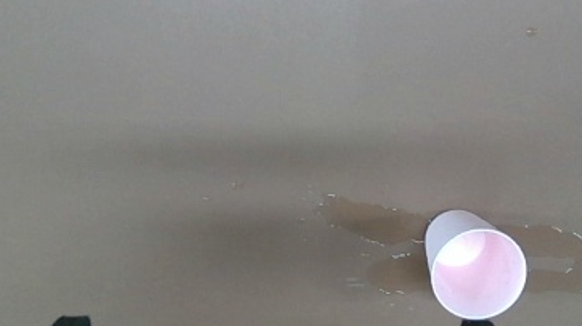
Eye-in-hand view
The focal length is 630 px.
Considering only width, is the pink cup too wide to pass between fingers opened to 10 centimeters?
Nope

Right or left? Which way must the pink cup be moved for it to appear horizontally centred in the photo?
left

